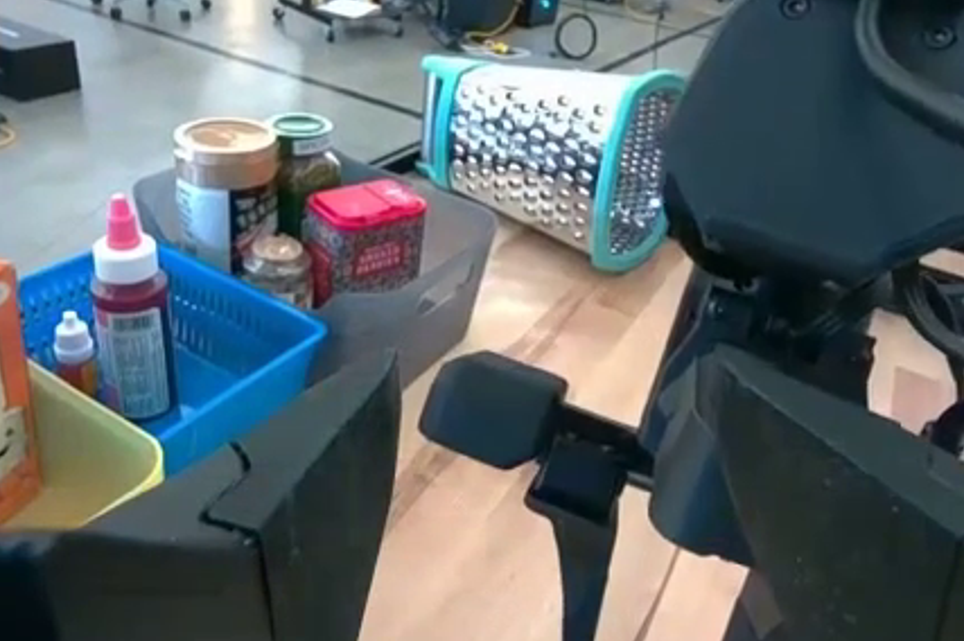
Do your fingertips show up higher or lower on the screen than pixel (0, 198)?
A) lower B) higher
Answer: A
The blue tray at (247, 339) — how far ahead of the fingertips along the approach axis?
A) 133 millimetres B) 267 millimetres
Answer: B
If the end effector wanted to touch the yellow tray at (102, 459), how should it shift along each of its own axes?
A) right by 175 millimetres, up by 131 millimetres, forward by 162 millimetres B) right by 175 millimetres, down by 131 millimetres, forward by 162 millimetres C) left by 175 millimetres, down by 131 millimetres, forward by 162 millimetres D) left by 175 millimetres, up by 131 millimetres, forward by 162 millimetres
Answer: C
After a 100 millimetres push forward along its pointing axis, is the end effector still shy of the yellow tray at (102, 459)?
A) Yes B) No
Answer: A
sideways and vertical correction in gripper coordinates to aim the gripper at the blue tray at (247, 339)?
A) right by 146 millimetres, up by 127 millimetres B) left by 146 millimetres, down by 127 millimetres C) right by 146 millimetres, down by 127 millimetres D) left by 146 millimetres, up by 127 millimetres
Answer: B
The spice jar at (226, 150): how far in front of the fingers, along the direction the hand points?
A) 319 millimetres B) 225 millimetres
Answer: A
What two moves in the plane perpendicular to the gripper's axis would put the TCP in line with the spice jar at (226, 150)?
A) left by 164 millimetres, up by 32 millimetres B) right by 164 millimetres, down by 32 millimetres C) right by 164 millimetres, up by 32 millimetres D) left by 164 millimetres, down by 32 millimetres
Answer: D
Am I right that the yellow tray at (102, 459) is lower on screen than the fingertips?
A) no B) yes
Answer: B
